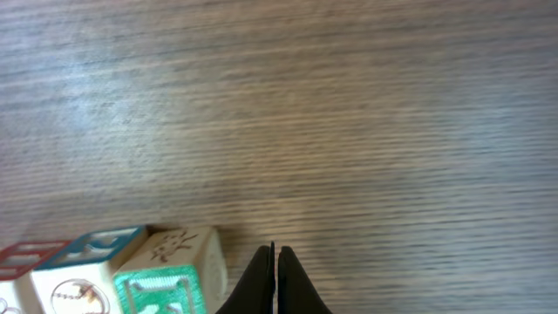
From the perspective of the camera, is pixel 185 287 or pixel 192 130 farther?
pixel 192 130

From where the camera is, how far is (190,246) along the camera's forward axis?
106 millimetres

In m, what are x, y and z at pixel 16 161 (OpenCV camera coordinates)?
(-0.112, 0.002, 0.120)

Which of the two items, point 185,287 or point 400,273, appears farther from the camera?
point 400,273

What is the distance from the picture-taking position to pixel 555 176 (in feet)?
0.375

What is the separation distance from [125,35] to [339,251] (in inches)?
4.90

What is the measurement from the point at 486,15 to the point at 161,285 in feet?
0.497

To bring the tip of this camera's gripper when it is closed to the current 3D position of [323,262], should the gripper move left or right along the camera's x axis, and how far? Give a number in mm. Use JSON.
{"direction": "right", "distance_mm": 21}

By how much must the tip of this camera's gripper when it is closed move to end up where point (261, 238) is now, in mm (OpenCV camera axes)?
(-6, 1, 28)

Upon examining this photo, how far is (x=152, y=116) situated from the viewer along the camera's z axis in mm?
115

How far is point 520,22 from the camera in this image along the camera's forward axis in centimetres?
10.4

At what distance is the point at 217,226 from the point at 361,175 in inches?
2.55

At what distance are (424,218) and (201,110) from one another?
0.338ft

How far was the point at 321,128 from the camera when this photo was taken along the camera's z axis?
11.4 cm

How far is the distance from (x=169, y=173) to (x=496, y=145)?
0.440ft

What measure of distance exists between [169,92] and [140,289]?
0.073m

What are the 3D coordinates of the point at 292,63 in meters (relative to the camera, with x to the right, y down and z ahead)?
(0.006, -0.036, 0.109)

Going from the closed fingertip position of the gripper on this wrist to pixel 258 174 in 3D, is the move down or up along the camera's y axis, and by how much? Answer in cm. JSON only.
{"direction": "up", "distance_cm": 2.7}

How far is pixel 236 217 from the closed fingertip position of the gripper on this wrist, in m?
0.033

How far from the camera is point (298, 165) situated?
0.383 feet

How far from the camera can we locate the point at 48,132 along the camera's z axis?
0.385 ft

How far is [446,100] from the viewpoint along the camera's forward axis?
0.361 feet

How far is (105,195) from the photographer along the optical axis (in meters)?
0.122

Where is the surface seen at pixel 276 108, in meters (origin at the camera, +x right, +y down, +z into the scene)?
(0.000, -0.019, 0.113)

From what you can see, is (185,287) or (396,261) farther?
(396,261)
